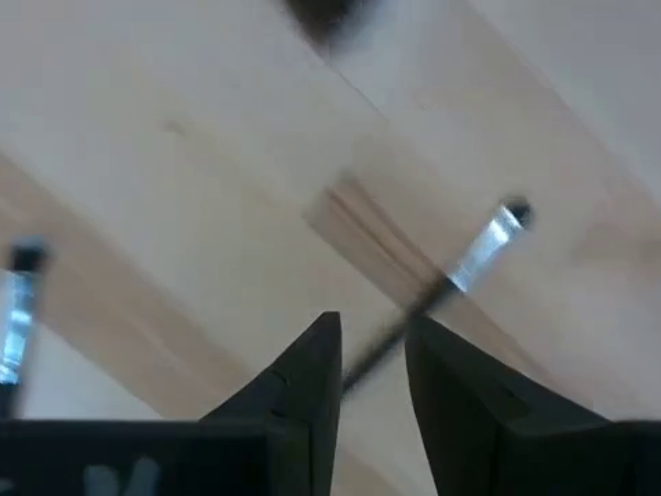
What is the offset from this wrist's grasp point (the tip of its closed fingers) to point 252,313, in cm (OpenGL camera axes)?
(-3.8, -0.4, -5.0)

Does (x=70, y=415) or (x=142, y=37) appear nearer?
(x=142, y=37)

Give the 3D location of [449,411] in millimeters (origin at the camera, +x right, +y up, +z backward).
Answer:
(20, -28, -75)

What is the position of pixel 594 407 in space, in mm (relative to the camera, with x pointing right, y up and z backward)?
(100, -60, -168)

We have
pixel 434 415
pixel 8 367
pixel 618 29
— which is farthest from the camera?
pixel 8 367

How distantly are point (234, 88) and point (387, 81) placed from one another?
49 millimetres

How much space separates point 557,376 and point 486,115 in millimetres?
99

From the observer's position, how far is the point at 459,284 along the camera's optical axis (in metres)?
0.158

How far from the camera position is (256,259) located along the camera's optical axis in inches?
6.12

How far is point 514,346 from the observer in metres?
0.162

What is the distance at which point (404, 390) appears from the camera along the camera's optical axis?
0.544ft

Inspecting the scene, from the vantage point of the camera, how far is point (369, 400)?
0.166 m

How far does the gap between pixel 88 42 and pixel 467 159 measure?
0.128m

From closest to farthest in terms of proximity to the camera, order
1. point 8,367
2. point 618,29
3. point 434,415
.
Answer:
point 434,415 < point 618,29 < point 8,367

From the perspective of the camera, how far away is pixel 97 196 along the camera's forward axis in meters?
0.151

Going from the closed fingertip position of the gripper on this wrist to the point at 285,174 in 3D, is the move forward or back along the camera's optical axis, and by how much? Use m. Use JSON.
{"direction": "forward", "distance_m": 0.040}

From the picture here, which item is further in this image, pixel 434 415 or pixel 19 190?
pixel 19 190

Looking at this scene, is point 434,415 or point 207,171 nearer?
point 434,415

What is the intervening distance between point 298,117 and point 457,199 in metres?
0.060

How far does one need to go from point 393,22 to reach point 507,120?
0.048m

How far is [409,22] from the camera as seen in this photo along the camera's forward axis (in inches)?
5.52

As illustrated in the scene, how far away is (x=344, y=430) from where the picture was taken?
0.169 meters

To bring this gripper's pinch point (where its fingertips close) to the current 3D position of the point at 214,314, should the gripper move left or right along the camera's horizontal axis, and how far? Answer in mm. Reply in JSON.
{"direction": "left", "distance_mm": 52}

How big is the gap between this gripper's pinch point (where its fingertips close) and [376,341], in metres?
0.055

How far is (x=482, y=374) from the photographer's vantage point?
73mm

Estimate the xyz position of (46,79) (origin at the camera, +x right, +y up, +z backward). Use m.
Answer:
(-0.092, 0.054, -0.143)

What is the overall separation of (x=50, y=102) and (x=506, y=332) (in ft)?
0.571
